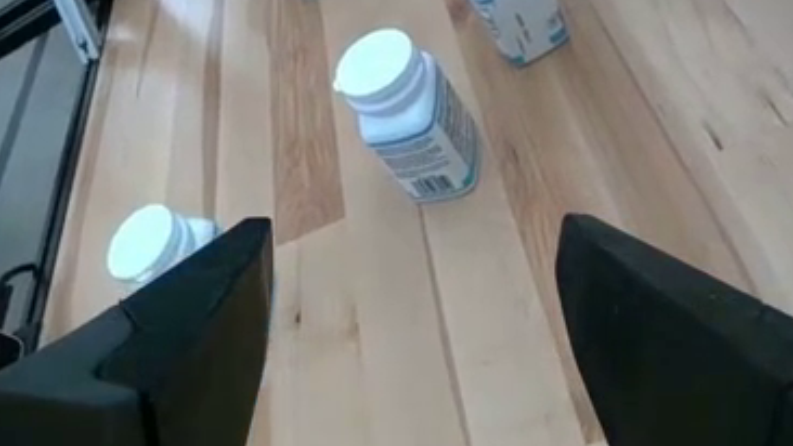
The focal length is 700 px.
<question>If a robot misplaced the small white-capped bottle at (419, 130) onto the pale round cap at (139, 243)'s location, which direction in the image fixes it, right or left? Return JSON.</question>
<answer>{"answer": "right"}</answer>
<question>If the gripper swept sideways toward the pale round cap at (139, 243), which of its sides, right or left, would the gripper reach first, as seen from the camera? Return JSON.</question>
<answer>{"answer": "right"}</answer>
